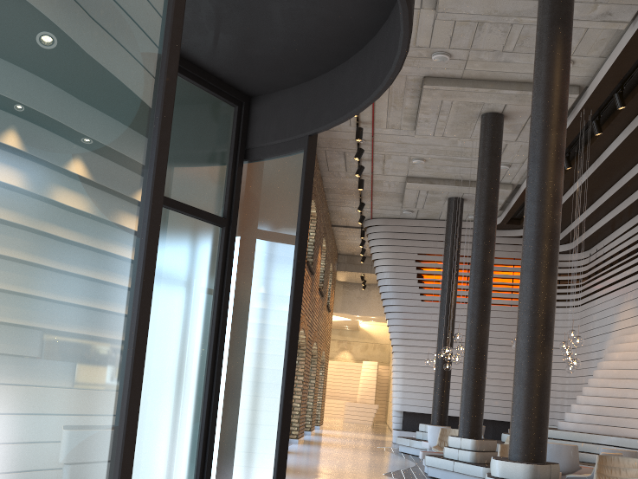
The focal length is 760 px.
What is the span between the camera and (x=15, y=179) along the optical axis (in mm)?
1299

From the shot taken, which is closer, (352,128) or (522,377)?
(522,377)

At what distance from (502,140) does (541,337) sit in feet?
19.1

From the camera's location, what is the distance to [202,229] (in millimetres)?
3815

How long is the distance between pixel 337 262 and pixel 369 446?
983 centimetres

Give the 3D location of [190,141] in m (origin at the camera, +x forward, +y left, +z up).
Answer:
(3.78, 0.62, 0.47)

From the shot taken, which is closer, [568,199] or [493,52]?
[493,52]

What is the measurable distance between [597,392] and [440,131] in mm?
5892

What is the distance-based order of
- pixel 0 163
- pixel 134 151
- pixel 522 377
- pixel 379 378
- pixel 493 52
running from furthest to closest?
pixel 379 378 → pixel 493 52 → pixel 522 377 → pixel 134 151 → pixel 0 163

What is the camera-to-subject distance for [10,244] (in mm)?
1281

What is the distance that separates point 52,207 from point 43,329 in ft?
0.69

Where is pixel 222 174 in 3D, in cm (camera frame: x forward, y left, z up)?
(396, 49, 33)

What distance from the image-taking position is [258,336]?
379 centimetres

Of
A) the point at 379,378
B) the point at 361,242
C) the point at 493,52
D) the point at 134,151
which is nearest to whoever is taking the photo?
the point at 134,151

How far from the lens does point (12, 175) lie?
4.26 feet

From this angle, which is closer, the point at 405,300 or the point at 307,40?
the point at 307,40

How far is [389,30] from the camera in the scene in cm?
309

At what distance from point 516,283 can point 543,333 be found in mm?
12876

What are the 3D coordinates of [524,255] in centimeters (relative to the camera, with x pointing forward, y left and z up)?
(795, -213, -17)

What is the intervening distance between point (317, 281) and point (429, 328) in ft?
12.3

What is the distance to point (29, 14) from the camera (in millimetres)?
1349

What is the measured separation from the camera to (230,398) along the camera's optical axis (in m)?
3.82

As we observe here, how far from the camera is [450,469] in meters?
11.6
